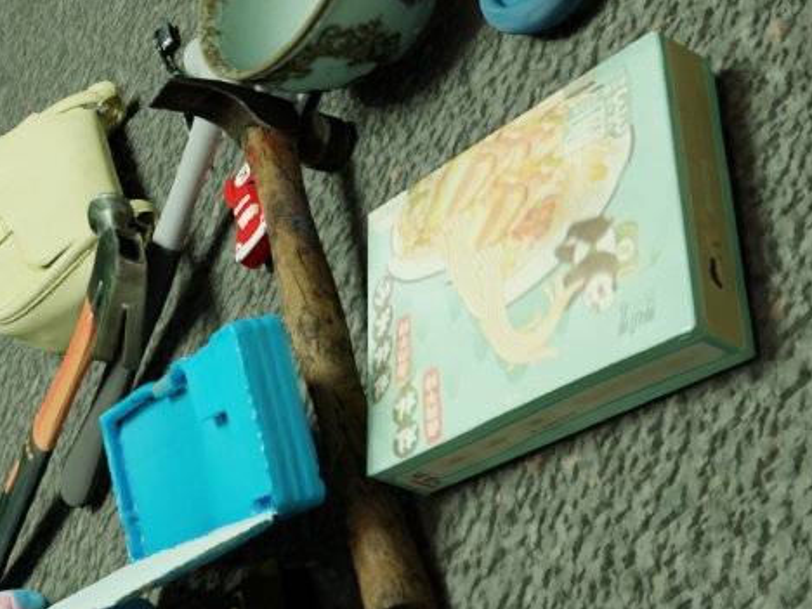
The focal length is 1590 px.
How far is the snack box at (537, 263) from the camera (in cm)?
70.2
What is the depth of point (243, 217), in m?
0.951
